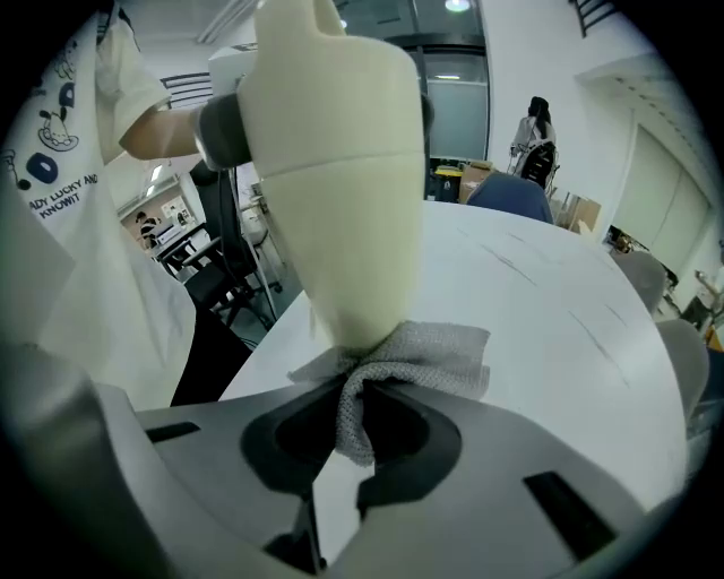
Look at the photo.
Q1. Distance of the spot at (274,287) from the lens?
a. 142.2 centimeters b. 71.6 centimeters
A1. a. 142.2 centimeters

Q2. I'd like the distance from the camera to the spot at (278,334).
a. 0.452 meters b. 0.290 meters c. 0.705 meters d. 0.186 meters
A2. d. 0.186 meters

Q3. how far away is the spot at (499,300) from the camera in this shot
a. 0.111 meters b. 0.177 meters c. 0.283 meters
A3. b. 0.177 meters

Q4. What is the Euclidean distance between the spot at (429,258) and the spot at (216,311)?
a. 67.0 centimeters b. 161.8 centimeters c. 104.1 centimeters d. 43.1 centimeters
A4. b. 161.8 centimeters

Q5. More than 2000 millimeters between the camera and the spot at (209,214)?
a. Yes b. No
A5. b. No

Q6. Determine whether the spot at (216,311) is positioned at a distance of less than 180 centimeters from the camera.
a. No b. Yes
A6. b. Yes

